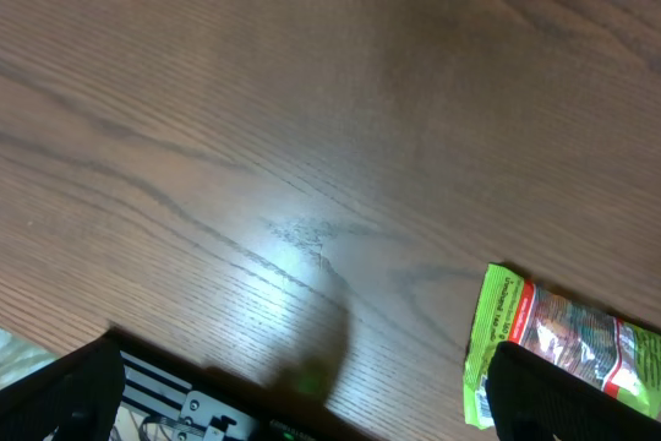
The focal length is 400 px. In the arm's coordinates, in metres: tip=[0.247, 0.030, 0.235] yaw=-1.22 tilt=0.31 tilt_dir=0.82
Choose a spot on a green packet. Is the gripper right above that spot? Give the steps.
Green packet: pixel (632, 361)
Where the gripper would land: (341, 209)
Error right in the image ≈ 0.219 m
Error up in the image ≈ -0.100 m
Image right, in the arm's axes = (cos(yaw), sin(yaw)) = (cos(-1.22), sin(-1.22)) = (0.344, -0.939)
Image up, in the arm's axes = (-sin(yaw), cos(yaw)) = (0.939, 0.344)
Move = error right × image right + error up × image up = 0.219 × (0.344, -0.939) + (-0.100) × (0.939, 0.344) = (-0.019, -0.240) m
Target = tip + move = (0.247, 0.030) + (-0.019, -0.240) = (0.228, -0.210) m
Length of the move = √((-0.019)² + (-0.240)²) = 0.241 m
Lined up (within 0.02 m)? 0.241 ≥ 0.02, so no
